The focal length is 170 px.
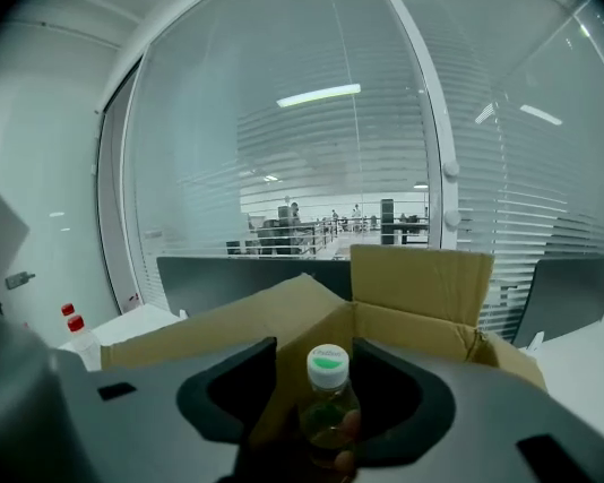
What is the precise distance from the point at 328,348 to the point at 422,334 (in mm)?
142

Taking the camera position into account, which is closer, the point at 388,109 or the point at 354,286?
the point at 354,286

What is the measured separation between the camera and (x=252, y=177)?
1.478 ft

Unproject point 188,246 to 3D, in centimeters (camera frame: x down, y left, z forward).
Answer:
(1.2, 42.6, 57.7)

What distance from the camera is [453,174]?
24.5cm

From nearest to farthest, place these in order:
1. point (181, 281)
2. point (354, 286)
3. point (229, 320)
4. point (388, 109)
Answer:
1. point (229, 320)
2. point (354, 286)
3. point (388, 109)
4. point (181, 281)

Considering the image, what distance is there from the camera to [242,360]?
0.203 ft

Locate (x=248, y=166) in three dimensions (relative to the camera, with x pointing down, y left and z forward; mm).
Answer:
(-209, 150, 451)

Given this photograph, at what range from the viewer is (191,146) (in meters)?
0.51

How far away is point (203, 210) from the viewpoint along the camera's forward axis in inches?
20.86

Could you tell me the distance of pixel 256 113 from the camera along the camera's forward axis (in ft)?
1.35

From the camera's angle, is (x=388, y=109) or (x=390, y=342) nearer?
(x=390, y=342)

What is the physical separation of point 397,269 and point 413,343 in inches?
4.19

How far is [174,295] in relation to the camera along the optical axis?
53.4 cm

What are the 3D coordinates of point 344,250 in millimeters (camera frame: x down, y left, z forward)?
(20, -98, 386)

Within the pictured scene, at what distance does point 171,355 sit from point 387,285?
0.847 feet

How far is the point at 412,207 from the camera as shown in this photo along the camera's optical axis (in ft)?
1.06

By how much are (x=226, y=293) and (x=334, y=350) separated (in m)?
0.39

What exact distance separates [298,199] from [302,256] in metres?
0.14

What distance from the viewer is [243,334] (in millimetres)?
161

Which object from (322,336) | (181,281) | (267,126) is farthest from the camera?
(181,281)

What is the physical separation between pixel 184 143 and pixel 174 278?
0.48 metres

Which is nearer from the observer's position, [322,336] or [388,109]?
[322,336]
